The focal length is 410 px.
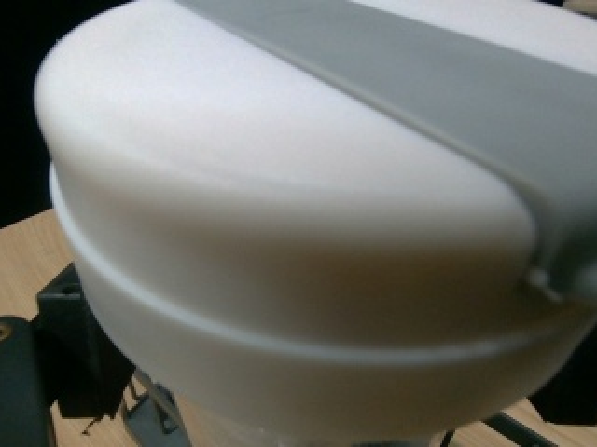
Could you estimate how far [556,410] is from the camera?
0.080 m

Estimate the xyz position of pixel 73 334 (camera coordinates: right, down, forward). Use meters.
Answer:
(-0.041, 0.020, 0.071)

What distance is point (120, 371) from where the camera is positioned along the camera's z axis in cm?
7.7

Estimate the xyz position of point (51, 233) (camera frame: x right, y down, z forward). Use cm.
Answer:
(-27.0, 1.1, 42.2)

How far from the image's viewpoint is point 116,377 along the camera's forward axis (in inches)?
3.01

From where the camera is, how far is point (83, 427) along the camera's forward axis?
0.815ft

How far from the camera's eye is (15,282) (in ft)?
1.173

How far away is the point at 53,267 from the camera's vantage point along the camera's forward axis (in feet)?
1.237

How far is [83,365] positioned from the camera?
0.072m

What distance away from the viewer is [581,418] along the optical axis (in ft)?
0.264
